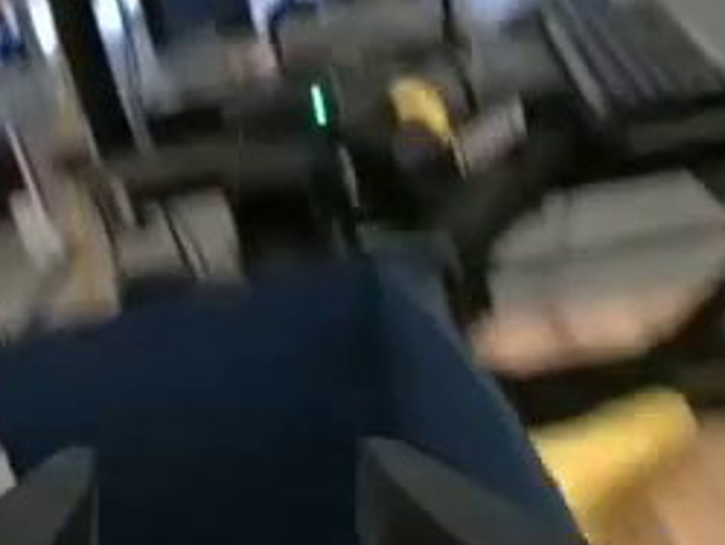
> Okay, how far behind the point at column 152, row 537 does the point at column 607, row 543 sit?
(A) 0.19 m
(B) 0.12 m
A
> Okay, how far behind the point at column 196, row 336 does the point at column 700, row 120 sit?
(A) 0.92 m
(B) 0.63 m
B
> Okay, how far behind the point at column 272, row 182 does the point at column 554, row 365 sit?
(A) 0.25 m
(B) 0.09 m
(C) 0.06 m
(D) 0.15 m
A
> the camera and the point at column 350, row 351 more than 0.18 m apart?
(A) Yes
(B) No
A
